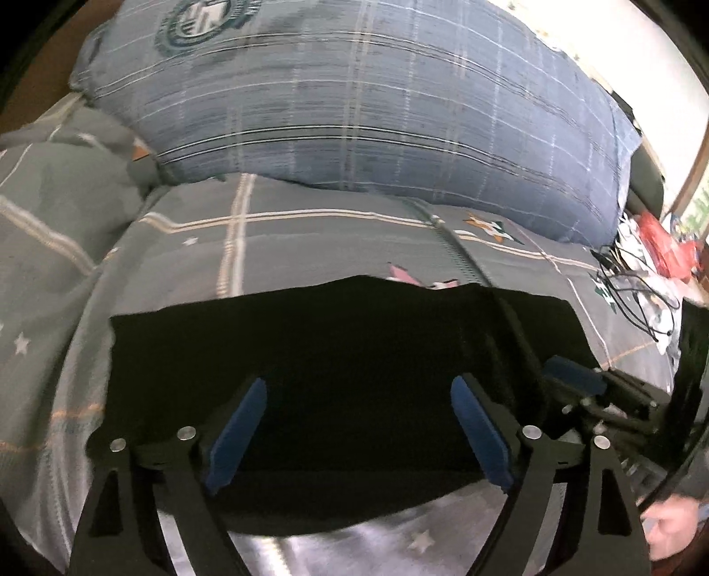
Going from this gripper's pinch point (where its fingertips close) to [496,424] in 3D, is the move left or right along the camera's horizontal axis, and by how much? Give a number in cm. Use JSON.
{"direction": "right", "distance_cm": 4.5}

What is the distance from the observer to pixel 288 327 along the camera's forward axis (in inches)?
6.50

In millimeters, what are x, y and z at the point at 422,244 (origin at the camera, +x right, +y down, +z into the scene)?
(72, -66, 299)

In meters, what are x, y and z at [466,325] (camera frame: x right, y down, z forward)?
(0.076, 0.016, 0.182)

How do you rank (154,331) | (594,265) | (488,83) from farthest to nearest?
(594,265) > (488,83) > (154,331)

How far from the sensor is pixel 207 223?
255mm

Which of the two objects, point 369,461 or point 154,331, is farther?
point 154,331

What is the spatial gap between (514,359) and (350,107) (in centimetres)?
35.1

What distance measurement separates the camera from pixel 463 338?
17.6cm

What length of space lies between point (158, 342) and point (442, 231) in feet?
1.046

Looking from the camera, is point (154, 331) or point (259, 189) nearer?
point (154, 331)

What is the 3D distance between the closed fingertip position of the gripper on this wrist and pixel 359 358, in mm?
26

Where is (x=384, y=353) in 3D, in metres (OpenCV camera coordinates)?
(0.016, 0.030, 0.161)

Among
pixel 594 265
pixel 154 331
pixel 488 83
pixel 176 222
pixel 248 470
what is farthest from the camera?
pixel 594 265

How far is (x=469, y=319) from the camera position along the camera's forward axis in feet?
0.607

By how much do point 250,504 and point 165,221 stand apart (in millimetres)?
279

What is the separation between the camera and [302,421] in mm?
131

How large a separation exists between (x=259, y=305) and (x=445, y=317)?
12.5cm

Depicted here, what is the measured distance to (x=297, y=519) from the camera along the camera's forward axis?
0.103m

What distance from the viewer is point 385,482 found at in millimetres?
120

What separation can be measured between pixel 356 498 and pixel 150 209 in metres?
0.352

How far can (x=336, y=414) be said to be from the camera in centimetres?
13.5

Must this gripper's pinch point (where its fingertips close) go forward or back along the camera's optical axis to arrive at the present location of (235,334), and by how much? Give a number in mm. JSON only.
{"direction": "forward", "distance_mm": 27}

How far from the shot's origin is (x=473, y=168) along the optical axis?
0.389 meters

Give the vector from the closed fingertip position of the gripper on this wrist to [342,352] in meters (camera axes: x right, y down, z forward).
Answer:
(-0.009, -0.006, 0.027)

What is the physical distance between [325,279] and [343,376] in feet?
0.350

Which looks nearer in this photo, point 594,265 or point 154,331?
point 154,331
